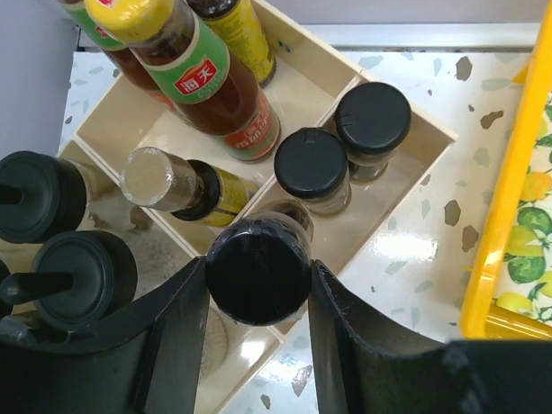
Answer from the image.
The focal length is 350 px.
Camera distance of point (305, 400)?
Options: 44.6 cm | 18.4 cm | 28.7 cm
28.7 cm
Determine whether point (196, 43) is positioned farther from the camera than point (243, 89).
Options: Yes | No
No
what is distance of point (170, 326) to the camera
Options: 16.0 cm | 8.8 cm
8.8 cm
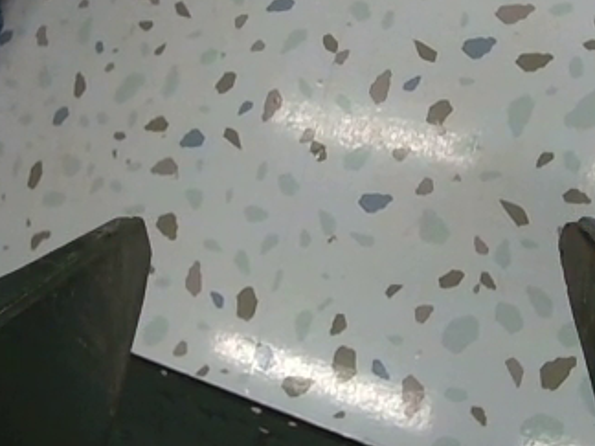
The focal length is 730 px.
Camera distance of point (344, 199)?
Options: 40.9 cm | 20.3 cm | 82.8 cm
40.9 cm
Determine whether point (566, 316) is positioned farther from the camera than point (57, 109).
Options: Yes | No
No
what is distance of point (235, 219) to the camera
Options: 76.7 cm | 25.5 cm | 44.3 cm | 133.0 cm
44.3 cm
